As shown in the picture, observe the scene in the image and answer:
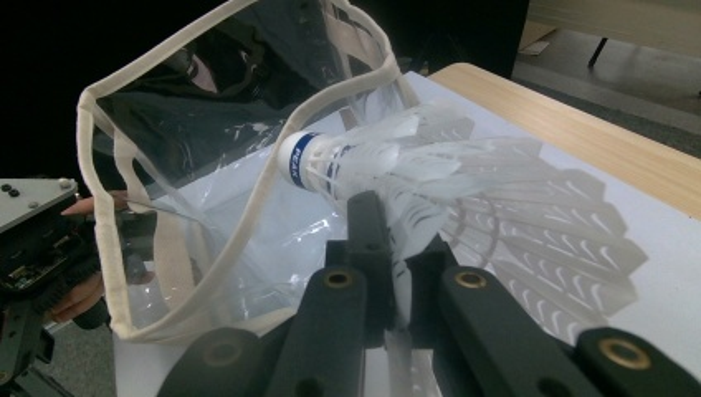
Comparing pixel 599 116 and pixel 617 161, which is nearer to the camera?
pixel 617 161

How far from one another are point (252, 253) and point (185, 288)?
5.36 inches

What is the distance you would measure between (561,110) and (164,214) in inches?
19.30

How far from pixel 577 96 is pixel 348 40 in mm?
1596

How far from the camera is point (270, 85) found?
39.4cm

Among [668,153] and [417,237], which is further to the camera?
[668,153]

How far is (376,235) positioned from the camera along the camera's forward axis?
3.36 inches

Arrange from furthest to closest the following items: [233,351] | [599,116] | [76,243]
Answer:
1. [599,116]
2. [76,243]
3. [233,351]

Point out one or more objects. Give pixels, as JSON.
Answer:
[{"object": "shuttlecock", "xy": [364, 162]}]

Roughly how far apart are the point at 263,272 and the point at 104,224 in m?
0.17

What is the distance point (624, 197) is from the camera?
341 mm

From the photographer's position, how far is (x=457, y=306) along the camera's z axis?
63 mm

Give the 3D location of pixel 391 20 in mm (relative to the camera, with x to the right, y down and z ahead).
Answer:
(187, -801, 1620)

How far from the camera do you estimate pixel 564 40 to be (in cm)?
187.0

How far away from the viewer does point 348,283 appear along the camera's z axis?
0.07m

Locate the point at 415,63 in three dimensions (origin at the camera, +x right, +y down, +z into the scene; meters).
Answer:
(0.312, -0.633, 1.693)

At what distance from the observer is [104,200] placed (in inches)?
8.74

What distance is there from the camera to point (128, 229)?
0.850 feet
